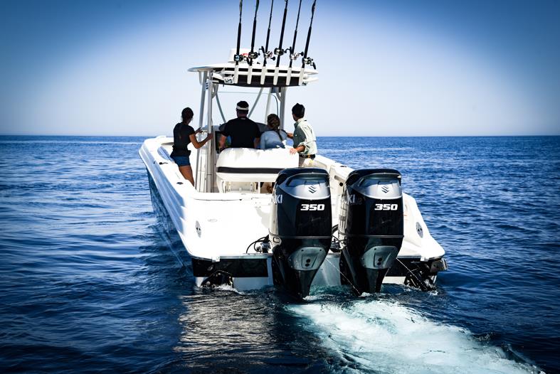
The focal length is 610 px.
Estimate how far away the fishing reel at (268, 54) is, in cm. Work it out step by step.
Edges: (258, 49), (275, 57)
Physical span ≈ 23.5 cm
Span in the image = √((275 - 258)² + (57 - 49)²) = 19 px
Depth = focal length · physical span / span in the image = 610 · 23.5 / 19 = 754.5 cm
